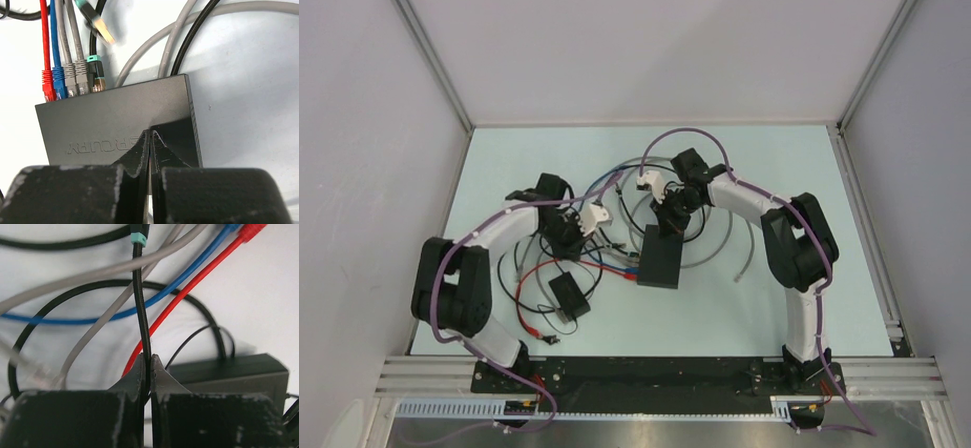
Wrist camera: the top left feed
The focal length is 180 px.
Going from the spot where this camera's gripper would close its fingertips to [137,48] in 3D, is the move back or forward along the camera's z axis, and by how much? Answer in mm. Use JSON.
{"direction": "forward", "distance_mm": 23}

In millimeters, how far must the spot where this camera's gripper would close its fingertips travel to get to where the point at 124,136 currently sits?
25

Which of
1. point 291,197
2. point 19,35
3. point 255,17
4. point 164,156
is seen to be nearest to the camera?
point 164,156

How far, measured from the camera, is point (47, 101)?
18.8cm

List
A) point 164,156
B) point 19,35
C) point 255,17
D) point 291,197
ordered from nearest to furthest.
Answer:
1. point 164,156
2. point 255,17
3. point 291,197
4. point 19,35

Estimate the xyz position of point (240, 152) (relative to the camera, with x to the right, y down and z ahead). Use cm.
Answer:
(8.1, 3.6, 16.6)

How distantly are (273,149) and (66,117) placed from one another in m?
0.191

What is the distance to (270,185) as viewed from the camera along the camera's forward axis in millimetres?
32

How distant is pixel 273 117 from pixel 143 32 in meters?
0.136

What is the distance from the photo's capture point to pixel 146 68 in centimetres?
17.4

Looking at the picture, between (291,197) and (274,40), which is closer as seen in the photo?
(274,40)

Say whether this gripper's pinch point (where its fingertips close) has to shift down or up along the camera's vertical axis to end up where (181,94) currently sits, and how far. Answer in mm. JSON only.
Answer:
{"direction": "up", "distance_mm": 31}

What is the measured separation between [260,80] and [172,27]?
0.085 metres

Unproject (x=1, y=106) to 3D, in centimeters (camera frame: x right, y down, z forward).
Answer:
(-19.9, -0.9, 23.9)

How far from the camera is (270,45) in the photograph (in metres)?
0.142

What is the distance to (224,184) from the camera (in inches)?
1.26

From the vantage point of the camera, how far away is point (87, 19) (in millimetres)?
158

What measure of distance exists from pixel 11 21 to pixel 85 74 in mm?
127

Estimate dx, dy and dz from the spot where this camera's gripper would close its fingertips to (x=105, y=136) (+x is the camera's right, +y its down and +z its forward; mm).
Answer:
(-40, 4, 16)

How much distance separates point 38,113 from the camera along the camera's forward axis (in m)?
0.185

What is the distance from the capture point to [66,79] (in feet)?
0.578

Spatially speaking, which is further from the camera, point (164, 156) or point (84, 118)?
point (84, 118)

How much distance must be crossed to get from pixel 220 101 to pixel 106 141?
0.108 m

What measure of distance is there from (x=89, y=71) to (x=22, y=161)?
0.182 metres

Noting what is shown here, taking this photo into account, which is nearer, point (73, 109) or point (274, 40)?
point (274, 40)

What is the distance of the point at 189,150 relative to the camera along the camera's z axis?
0.469 feet

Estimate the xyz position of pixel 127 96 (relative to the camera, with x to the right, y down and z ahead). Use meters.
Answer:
(-0.020, -0.015, 0.151)
